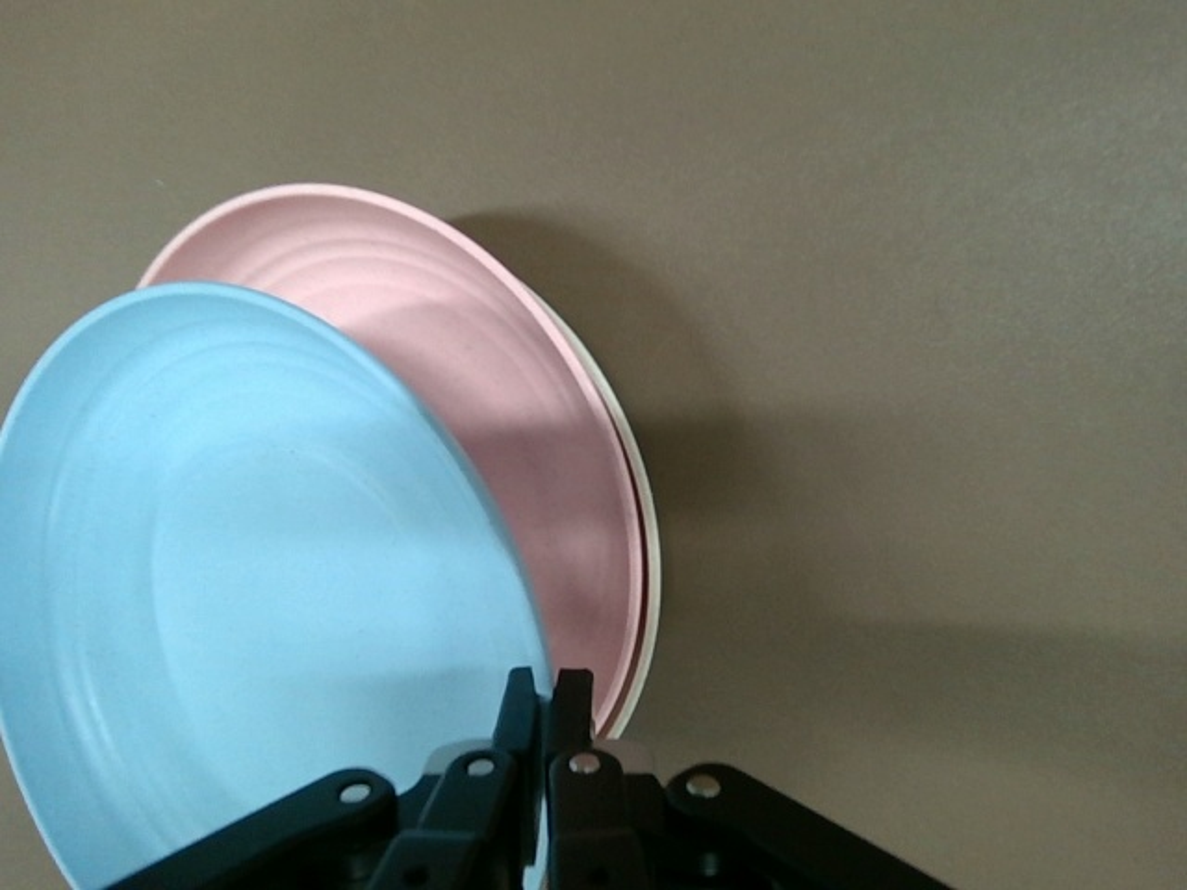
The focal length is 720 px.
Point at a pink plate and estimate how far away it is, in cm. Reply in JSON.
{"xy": [377, 267], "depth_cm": 21.3}
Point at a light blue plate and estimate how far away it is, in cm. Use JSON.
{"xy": [266, 588], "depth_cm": 19.9}
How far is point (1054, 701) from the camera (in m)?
0.188
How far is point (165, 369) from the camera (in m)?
0.178
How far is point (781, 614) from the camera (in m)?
0.212
